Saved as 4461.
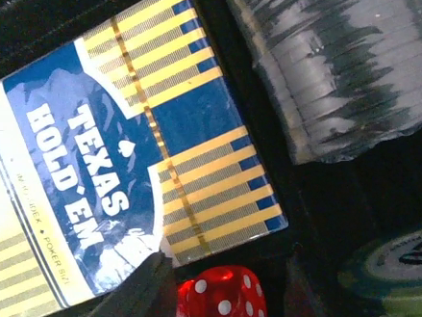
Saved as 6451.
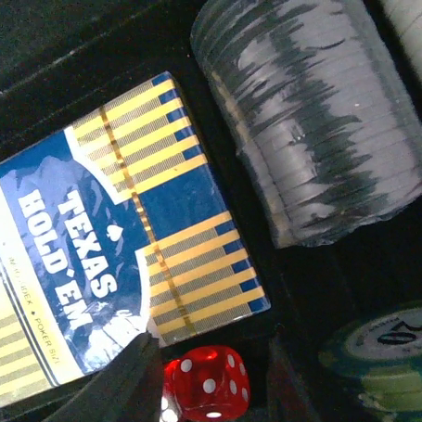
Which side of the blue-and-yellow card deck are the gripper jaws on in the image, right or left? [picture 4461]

right

